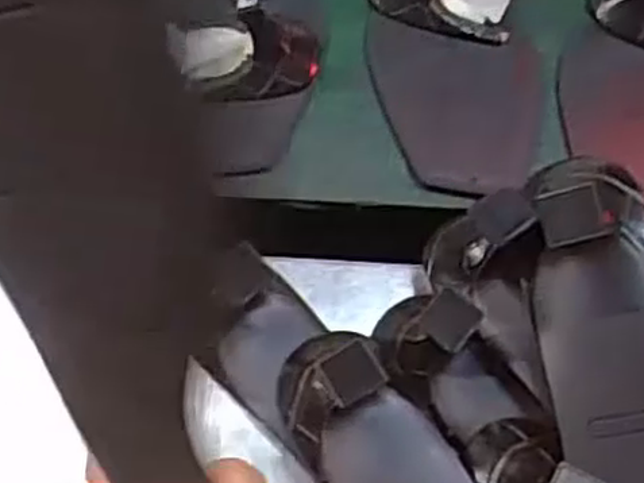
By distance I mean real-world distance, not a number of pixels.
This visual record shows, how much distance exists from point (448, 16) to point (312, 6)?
2.84 inches

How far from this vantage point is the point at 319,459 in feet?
1.20

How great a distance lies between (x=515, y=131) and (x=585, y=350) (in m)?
0.15

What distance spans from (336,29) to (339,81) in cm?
3.3

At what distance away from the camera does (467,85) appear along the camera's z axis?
1.600ft

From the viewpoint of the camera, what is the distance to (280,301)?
40.2 cm

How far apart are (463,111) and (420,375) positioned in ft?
0.52

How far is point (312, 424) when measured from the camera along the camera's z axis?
0.37 meters

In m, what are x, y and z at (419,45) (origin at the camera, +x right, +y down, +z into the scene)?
(0.051, -0.104, 0.498)

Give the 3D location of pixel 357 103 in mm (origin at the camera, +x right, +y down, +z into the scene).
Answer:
(18, -70, 477)

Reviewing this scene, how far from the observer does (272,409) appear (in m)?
0.39

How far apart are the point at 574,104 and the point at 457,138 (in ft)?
0.21

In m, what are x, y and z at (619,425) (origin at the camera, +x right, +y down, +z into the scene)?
(0.109, 0.068, 0.351)

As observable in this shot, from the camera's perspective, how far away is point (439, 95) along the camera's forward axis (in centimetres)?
48.9

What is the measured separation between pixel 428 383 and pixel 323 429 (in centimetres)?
4.8

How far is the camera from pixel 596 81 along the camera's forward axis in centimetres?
48.9

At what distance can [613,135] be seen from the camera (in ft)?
1.56

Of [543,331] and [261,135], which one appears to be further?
[261,135]

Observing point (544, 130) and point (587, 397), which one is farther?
point (544, 130)

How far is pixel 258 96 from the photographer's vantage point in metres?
0.47

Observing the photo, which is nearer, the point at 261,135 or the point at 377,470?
the point at 377,470
